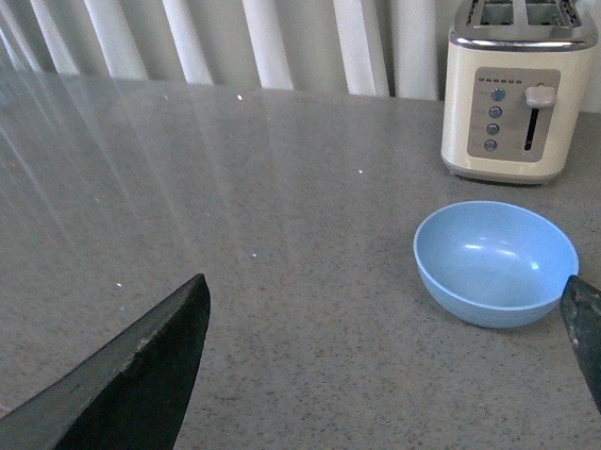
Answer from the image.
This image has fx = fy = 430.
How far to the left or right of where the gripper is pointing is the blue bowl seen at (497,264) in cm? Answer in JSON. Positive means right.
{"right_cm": 14.8}

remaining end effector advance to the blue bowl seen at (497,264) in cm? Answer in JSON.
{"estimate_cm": 25.5}

